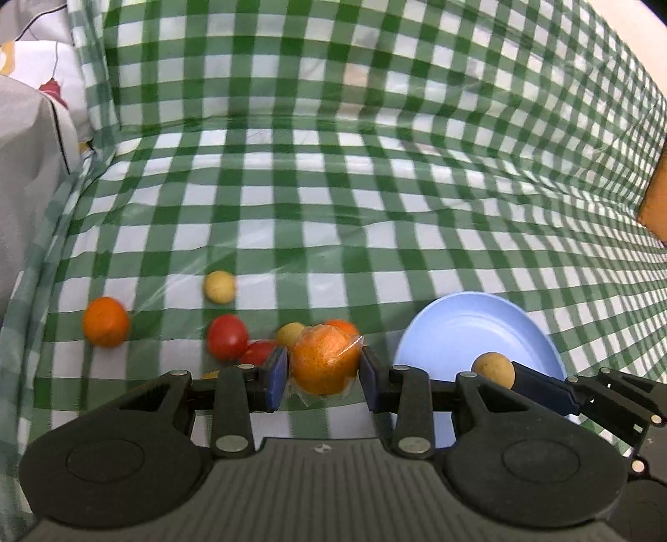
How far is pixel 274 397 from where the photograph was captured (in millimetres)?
99

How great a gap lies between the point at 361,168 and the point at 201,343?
0.269 metres

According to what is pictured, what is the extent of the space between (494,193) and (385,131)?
0.608 feet

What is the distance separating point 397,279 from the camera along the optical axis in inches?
11.18

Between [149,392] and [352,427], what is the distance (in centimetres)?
16.5

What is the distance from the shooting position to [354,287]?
0.897 feet

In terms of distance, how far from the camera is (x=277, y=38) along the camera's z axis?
11.55 inches

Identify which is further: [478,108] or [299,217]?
[478,108]

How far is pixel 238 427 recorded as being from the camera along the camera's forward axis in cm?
6.5

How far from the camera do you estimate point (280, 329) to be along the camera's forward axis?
227 millimetres

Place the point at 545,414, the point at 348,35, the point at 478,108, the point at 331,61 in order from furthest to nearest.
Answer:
the point at 478,108 → the point at 331,61 → the point at 348,35 → the point at 545,414

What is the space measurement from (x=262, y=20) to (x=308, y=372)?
381 mm

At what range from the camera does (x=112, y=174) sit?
28.9 cm

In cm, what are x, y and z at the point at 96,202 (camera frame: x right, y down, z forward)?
(-25.3, -8.3, 26.4)

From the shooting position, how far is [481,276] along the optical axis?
0.306 m

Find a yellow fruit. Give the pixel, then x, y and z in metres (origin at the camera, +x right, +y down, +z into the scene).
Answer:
(219, 286), at (-0.081, 0.006, 0.225)

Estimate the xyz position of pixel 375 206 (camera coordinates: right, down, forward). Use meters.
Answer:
(0.054, -0.079, 0.333)

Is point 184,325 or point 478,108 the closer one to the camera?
point 184,325

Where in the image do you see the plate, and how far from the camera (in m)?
[459,329], 0.257 m
